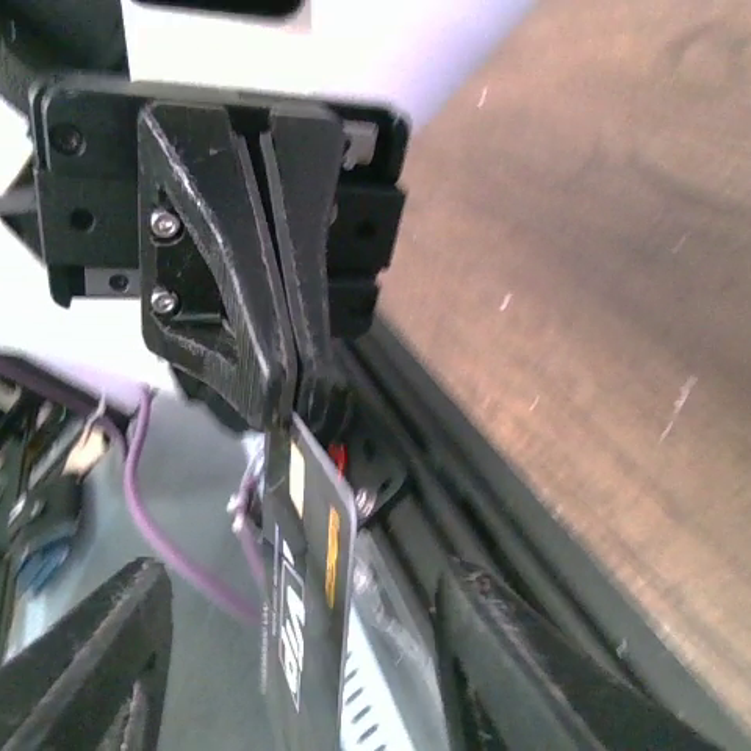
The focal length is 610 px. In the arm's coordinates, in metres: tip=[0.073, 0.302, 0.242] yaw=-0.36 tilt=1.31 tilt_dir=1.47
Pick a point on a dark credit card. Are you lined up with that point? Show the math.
Dark credit card: at (309, 512)
Where the gripper would land if lowered straight down: (326, 605)
Gap right in the image ≈ -0.001 m
Gap up in the image ≈ 0.016 m
Image right, in the arm's axes = (cos(yaw), sin(yaw)) = (cos(-0.36), sin(-0.36)) = (0.936, -0.352)
Image up, in the arm's axes = (-sin(yaw), cos(yaw)) = (0.352, 0.936)
Move = gap right × image right + gap up × image up = -0.001 × (0.936, -0.352) + 0.016 × (0.352, 0.936) = (0.005, 0.015) m
Goal = tip + move = (0.073, 0.302) + (0.005, 0.015) = (0.078, 0.317) m
Length of the move = √(0.005² + 0.015²) = 0.016 m
Lined up (within 0.02 m)? 0.016 < 0.02, so yes
